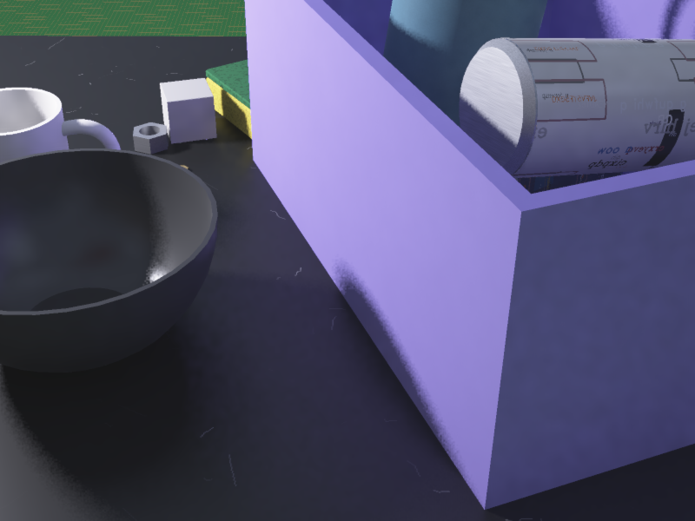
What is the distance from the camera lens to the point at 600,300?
0.432 m

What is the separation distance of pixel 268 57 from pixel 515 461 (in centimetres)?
33.7

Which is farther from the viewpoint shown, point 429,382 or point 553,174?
point 429,382

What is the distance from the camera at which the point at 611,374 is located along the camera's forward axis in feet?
1.519

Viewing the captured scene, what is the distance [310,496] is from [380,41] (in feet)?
1.262

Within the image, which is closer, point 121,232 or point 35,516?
point 35,516

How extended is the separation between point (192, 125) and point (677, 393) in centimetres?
45.0

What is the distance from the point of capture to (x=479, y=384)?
0.458 meters

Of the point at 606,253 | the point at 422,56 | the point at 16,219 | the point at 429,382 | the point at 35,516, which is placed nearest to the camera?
the point at 606,253

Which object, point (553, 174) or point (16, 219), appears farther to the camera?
point (16, 219)

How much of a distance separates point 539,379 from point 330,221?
0.214 metres

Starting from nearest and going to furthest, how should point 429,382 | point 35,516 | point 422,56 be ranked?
1. point 35,516
2. point 429,382
3. point 422,56

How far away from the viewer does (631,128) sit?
465mm

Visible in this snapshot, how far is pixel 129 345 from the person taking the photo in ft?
1.728

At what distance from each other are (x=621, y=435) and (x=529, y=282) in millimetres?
129

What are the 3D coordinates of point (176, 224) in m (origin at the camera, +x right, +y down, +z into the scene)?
(-0.107, -0.023, 0.620)

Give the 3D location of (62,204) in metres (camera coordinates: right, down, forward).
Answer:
(-0.183, -0.036, 0.635)

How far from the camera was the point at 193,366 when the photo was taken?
0.569 metres

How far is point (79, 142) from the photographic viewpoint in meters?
0.795

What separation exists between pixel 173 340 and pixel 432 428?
6.53 inches

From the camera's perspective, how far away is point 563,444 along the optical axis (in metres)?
0.478

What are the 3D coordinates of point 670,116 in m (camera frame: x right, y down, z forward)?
(0.153, -0.068, 0.472)

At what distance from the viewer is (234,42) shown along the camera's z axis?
38.24 inches
